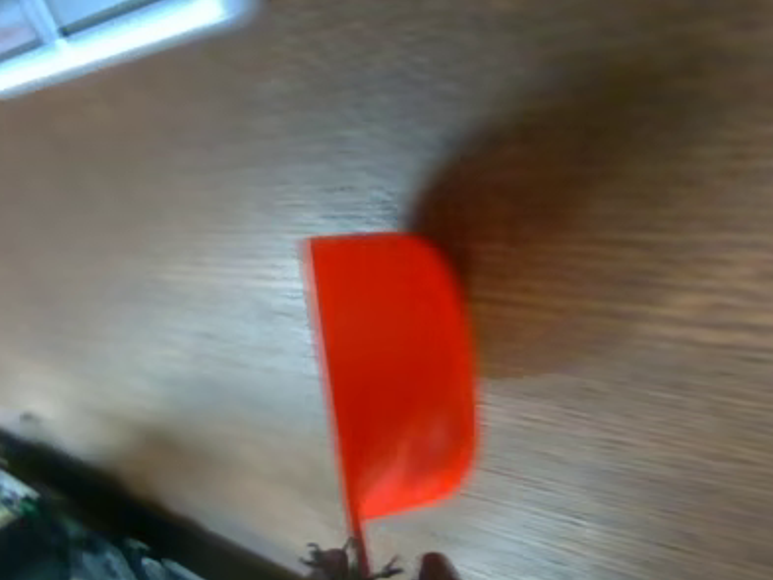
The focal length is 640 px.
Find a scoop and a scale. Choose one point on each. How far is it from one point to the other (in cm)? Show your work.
Scoop: at (386, 301), depth ≈ 11.0 cm
Scale: at (18, 44), depth ≈ 18.7 cm
Offset in the image plane ≈ 13.7 cm
Depth offset = 18.7 - 11.0 = 7.7 cm
Distance = √(offset in the image plane² + depth offset²) = √(13.7² + 7.7²) = 15.7 cm
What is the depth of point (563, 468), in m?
0.15
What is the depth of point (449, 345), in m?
0.11
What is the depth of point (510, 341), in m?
0.14
